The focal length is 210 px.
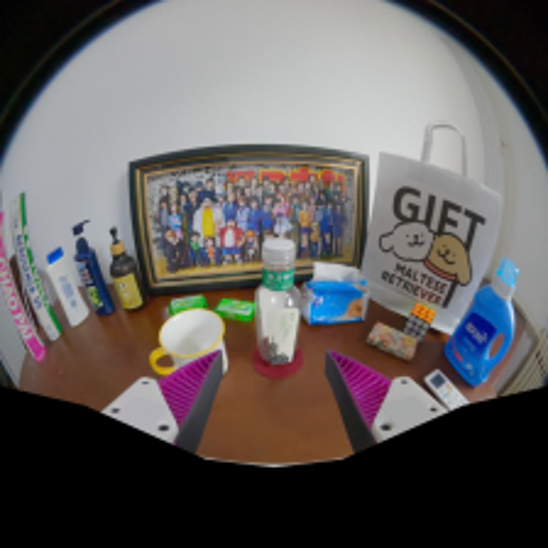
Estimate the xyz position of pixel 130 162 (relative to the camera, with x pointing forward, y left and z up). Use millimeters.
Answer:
(357, 335, 255)

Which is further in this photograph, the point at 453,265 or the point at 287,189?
the point at 287,189

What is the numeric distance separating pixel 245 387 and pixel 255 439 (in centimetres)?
9.0

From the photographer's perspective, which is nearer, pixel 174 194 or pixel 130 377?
pixel 130 377

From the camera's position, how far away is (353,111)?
45.4cm

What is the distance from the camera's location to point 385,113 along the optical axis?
1.515 feet

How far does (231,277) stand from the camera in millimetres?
514

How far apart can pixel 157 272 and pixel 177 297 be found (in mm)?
80

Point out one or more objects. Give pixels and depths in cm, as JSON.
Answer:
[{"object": "wooden table", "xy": [258, 422], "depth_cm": 24.2}]

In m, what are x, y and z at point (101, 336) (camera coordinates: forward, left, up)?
(0.344, 0.395, -0.144)

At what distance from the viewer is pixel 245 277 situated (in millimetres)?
518

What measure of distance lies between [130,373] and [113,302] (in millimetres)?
268

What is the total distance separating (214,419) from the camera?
0.240 meters

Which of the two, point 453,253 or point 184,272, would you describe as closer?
point 453,253

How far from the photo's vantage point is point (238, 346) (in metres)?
0.372

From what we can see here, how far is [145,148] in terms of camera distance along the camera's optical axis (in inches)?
15.62

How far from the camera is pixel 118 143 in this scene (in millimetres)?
361

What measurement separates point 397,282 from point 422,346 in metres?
0.156
